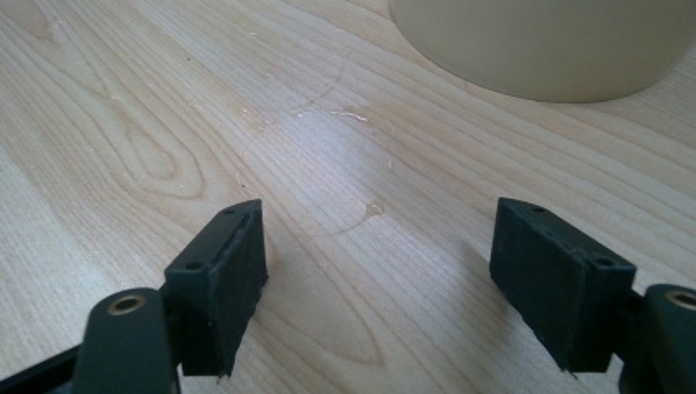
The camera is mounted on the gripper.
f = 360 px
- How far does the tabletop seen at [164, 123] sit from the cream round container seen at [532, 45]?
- 14 cm
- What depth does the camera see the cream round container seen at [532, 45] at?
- 12 cm
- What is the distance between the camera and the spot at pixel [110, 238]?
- 11 cm
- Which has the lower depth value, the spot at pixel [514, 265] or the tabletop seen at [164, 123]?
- the spot at pixel [514, 265]
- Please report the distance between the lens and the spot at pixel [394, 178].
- 12 cm
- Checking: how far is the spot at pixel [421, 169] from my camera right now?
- 12 cm
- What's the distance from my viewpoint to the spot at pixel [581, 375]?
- 8 cm
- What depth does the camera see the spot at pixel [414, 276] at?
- 11 cm
